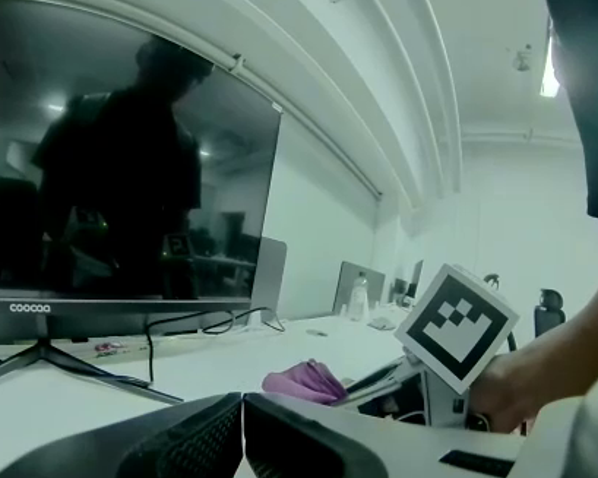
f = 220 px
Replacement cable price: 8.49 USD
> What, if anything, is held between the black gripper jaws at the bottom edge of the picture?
Nothing is visible between the black gripper jaws.
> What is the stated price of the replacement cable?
8.49 USD
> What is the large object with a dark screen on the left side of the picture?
It is a monitor or television on a stand.
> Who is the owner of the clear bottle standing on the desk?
The photo does not show this.
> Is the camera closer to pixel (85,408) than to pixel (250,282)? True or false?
True.
